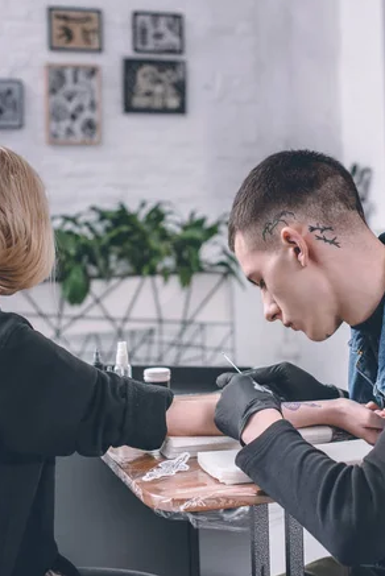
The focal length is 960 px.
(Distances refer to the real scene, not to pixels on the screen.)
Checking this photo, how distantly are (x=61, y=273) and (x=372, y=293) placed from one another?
8.81 ft

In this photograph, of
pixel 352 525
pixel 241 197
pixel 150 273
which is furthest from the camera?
pixel 150 273

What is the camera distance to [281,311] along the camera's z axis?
138 centimetres

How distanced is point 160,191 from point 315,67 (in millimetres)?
932

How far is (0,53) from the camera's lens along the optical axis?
4.31 metres

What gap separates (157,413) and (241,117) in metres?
3.57

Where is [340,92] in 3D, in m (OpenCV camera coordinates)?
(0.67, -0.89, 4.35)

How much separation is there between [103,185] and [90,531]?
2663 mm

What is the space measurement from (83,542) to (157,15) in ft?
10.2

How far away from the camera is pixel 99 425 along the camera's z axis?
1.17 m

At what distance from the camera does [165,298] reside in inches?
162

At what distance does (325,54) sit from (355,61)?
0.79ft

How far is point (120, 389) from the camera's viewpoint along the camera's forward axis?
1.22 meters

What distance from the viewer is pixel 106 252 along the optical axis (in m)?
3.99

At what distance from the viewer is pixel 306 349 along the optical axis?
15.0ft

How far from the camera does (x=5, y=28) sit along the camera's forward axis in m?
4.32

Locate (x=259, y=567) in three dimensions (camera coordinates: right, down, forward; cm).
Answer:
(9, 37, 126)

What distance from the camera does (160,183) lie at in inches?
180

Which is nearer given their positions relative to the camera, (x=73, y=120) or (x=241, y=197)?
(x=241, y=197)

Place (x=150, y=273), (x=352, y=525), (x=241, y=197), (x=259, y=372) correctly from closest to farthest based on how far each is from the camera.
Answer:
1. (x=352, y=525)
2. (x=241, y=197)
3. (x=259, y=372)
4. (x=150, y=273)

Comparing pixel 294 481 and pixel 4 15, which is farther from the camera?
pixel 4 15

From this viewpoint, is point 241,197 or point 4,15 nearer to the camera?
point 241,197

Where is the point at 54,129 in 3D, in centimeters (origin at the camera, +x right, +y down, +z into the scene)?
(-63, -72, 438)
